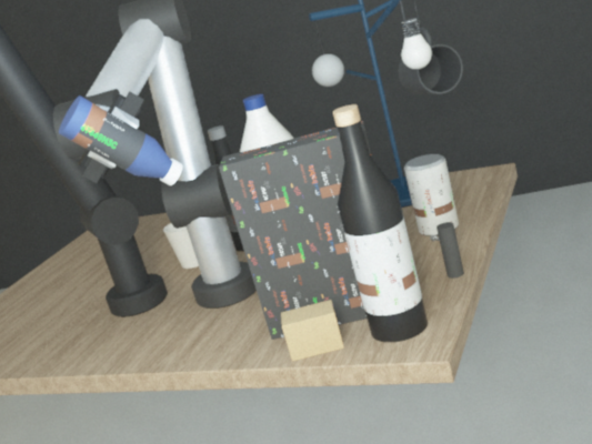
Can you tell how far the box at column 311, row 330 is from the camera?
1. 1.06 m
2. 0.26 m
3. 0.53 m
1
Along the viewing direction, how far away is the mug at column 434, row 72?
1. 1.58 m
2. 5.63 m
3. 10.65 m
4. 2.98 m
1
In this picture, how far from the camera is the bottle at column 377, row 239?
1. 0.70 m
2. 1.00 m
2
camera to point column 140, row 323 distance pls
1. 0.63 m
2. 1.32 m
2
I'm trying to tell which is farther from the camera, point column 261, row 403 or point column 190, row 145.
1. point column 190, row 145
2. point column 261, row 403
2
Does point column 118, row 212 lie beyond 0.79 m of the camera?
1. No
2. Yes
2
